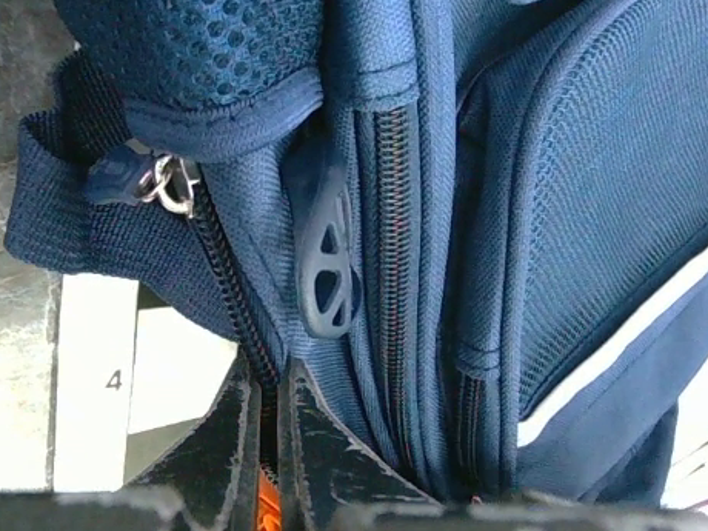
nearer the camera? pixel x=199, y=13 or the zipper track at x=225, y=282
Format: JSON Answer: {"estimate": "pixel x=199, y=13"}
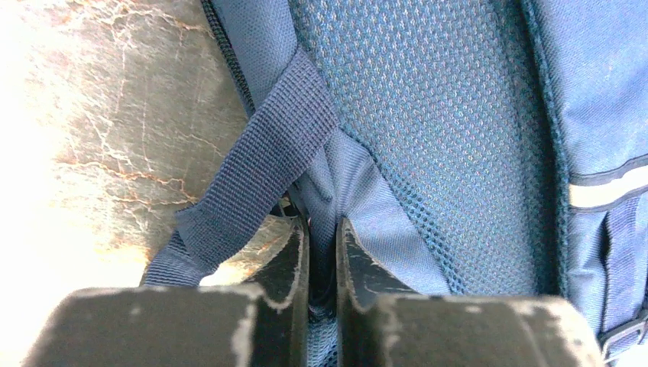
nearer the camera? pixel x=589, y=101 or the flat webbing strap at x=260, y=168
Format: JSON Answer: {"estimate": "flat webbing strap at x=260, y=168"}
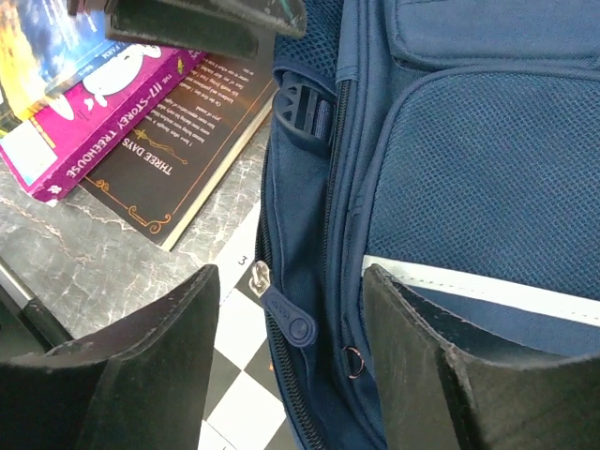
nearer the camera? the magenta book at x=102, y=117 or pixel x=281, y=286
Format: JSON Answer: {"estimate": "pixel x=281, y=286"}
